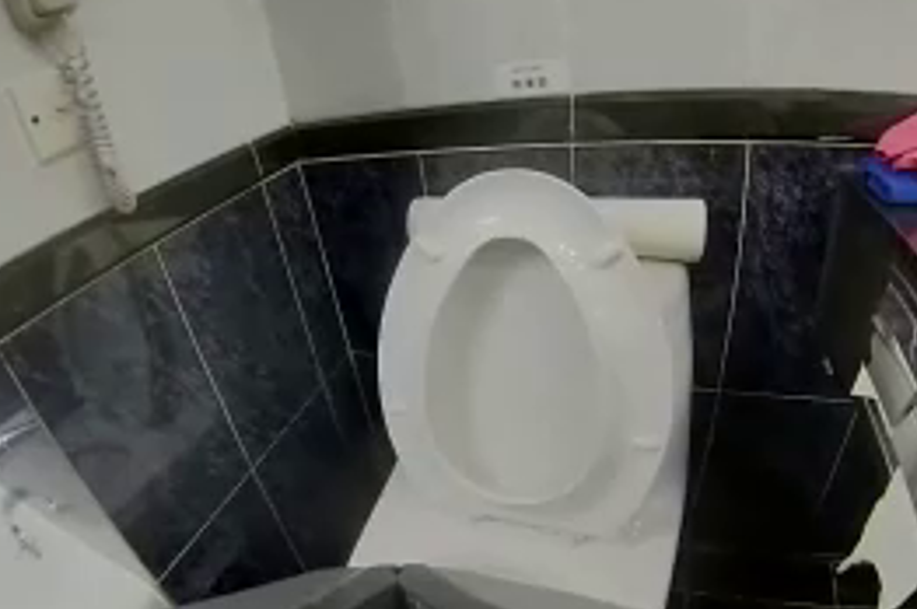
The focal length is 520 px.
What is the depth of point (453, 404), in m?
0.65
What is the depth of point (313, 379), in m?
0.97
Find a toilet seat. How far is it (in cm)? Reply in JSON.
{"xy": [526, 379], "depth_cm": 62.0}
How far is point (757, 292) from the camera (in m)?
0.67
